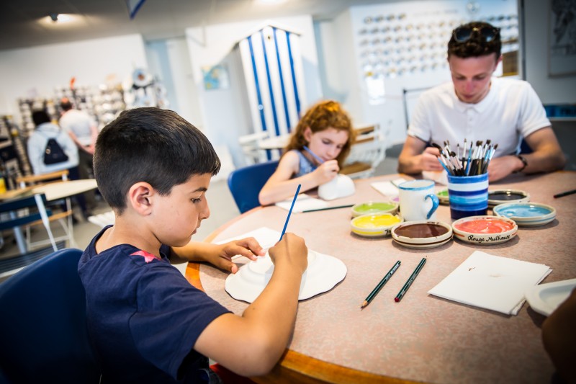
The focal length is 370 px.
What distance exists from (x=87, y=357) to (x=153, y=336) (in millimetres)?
485

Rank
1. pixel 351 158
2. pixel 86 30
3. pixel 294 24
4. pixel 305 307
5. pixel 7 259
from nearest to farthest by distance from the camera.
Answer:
pixel 305 307
pixel 7 259
pixel 351 158
pixel 86 30
pixel 294 24

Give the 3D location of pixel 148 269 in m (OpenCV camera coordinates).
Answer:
(-0.27, 0.15, 0.72)

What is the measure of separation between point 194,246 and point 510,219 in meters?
0.93

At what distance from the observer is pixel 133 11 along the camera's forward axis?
3.39 meters

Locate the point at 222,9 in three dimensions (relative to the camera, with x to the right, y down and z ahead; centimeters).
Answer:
(-110, -306, 617)

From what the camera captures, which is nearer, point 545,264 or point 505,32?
point 545,264

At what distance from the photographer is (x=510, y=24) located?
805cm

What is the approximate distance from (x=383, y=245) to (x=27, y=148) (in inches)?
317

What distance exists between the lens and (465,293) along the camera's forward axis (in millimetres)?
749

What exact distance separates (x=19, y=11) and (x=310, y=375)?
619cm

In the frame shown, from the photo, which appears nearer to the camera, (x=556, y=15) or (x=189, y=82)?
(x=556, y=15)

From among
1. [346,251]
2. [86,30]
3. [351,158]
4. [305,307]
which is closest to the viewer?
[305,307]

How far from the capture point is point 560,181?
1.41 metres

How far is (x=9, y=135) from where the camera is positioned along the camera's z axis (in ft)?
21.8

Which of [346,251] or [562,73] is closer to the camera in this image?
[346,251]

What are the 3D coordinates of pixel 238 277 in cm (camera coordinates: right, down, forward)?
(-13, 22, 96)

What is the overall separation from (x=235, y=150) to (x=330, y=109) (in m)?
6.27

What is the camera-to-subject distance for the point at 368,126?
14.9 ft

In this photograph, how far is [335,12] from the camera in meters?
7.73

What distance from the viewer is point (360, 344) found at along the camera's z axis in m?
0.65

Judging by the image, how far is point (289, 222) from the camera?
137cm

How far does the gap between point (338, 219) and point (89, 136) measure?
6.17 m
